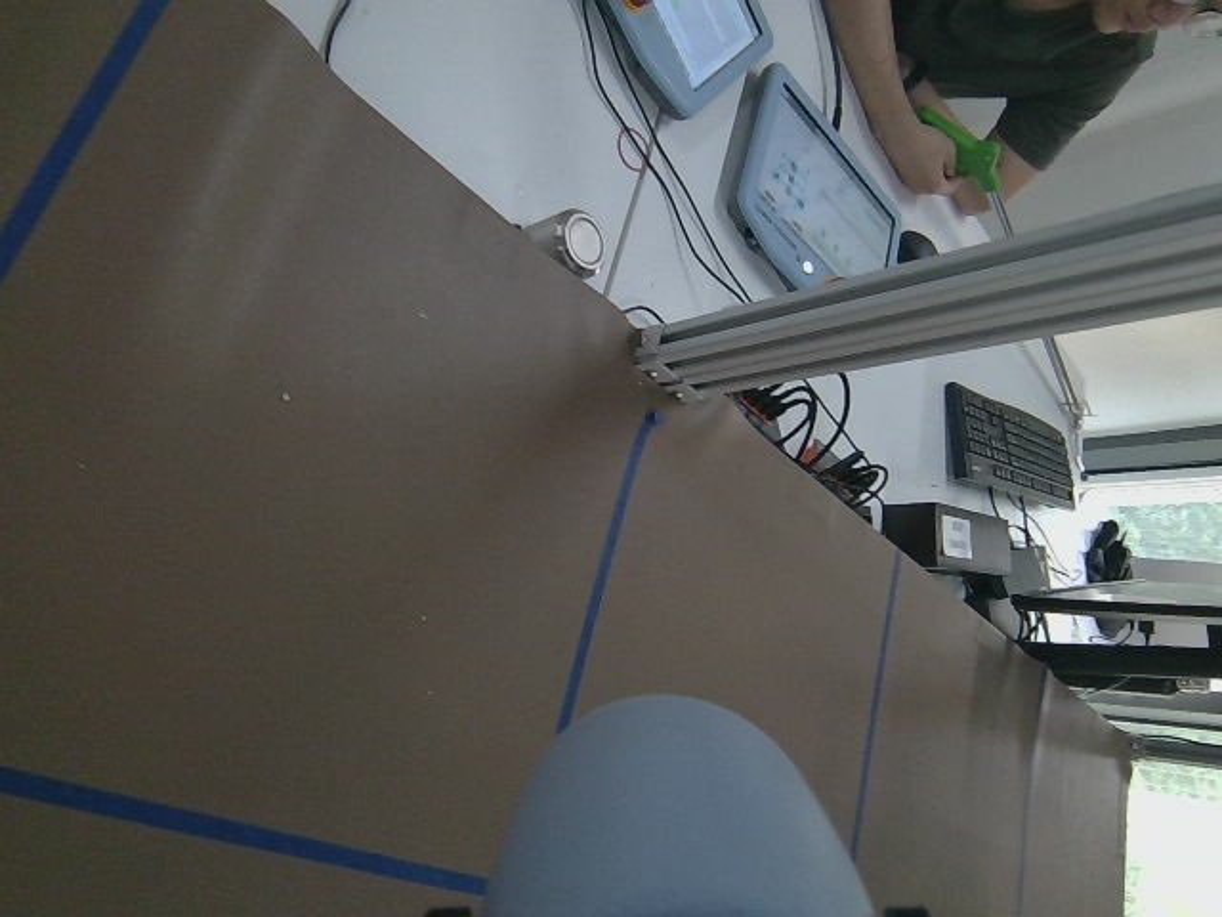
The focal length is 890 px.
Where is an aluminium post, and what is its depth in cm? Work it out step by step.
Position in the image: (917, 316)
Edge pixels: (925, 260), (948, 353)
Size in pixels = √((948 − 925)² + (353 − 260)²) = 96 px
Physical size ≈ 5.9 cm
Distance = focal length × physical size ÷ size in pixels = 890 × 5.9 ÷ 96 = 54.7 cm
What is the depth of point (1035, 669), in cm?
117.6
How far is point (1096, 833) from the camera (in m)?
1.28
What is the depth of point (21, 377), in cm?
39.8
